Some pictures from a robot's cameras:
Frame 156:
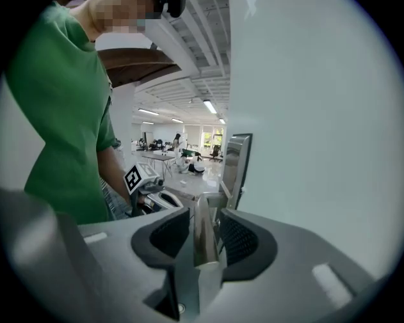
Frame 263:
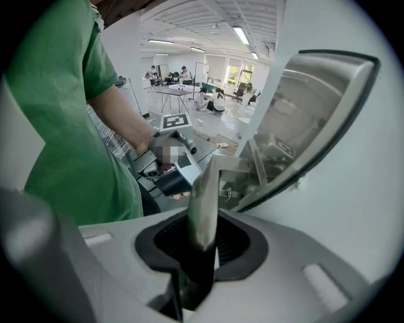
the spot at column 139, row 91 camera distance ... 1.61 m
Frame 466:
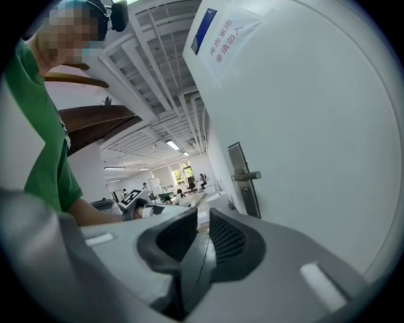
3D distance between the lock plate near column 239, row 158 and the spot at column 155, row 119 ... 1.91 m
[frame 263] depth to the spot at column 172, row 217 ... 0.07 m
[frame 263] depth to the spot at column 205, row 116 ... 2.95 m
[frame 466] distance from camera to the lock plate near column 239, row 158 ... 0.35 m
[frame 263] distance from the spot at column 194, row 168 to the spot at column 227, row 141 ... 2.02 m
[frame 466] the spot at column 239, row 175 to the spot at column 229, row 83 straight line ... 0.35 m
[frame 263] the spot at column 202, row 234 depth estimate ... 0.07 m
